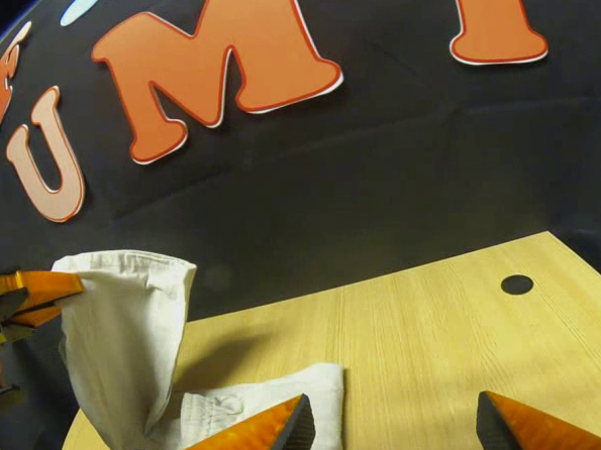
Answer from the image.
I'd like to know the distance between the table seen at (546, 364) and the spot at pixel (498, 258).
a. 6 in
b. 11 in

b

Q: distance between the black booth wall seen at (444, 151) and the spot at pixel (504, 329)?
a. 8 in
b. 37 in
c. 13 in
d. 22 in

c

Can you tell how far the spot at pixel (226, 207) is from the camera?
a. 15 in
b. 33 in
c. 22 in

c

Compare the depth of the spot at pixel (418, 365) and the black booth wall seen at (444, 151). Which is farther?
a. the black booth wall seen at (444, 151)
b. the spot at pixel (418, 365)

a

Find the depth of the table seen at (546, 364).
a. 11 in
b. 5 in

a

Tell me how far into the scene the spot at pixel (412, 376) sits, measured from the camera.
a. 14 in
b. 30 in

a

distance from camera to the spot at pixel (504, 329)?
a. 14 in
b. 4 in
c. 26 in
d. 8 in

a

